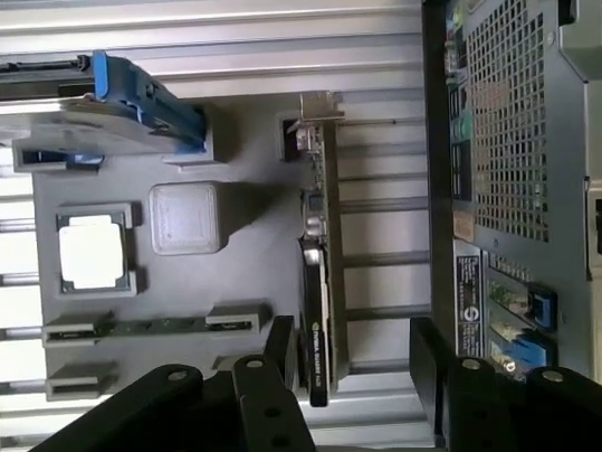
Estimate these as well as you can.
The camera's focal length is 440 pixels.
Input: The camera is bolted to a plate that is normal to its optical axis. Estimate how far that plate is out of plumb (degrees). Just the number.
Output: 84
